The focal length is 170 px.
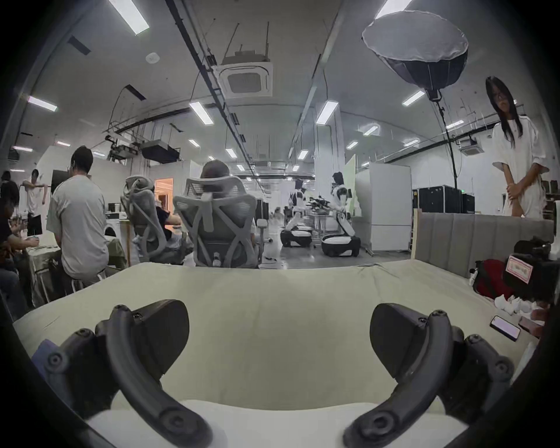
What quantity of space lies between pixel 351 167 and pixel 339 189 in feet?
3.785

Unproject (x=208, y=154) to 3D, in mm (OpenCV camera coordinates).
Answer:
(-3359, -3258, 6848)

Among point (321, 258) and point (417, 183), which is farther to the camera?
point (417, 183)

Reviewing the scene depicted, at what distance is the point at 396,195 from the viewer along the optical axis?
2675mm

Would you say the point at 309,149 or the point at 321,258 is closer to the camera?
the point at 321,258

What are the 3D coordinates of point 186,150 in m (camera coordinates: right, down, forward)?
(-4.213, -3.331, 6.212)

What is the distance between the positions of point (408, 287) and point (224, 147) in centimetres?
793.7

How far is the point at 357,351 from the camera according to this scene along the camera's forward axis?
0.304 m

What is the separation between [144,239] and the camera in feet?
3.647

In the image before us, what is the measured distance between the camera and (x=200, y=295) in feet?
1.923

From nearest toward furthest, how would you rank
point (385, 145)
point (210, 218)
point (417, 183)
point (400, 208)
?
point (210, 218) → point (400, 208) → point (417, 183) → point (385, 145)

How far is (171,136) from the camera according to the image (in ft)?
17.863

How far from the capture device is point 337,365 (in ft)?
0.883

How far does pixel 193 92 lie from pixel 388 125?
780.9 cm

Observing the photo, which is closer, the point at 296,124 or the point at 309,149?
the point at 296,124

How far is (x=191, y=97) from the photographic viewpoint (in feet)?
10.550

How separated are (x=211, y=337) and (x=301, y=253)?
2.813 m

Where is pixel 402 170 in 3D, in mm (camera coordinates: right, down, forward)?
(2397, -1065, 2589)

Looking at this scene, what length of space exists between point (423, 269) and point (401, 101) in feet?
21.783

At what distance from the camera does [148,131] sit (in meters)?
4.756

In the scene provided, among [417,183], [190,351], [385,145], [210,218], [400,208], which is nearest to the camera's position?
[190,351]

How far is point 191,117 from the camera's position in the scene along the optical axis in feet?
16.215

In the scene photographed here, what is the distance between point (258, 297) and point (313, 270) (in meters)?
0.415
